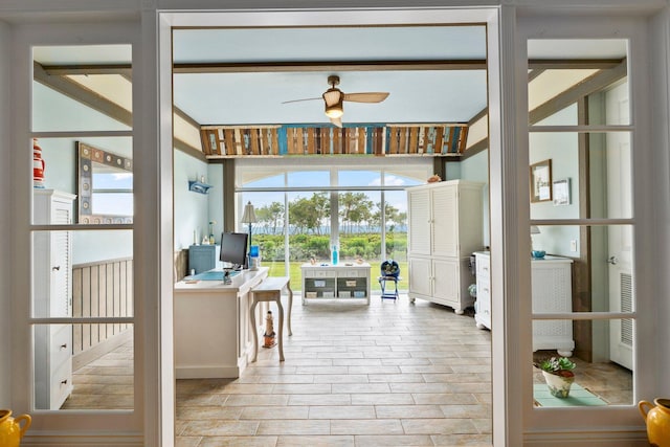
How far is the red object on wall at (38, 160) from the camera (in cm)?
166.1
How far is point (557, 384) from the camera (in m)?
1.671
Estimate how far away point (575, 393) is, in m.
1.644
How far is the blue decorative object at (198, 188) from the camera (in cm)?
575.8
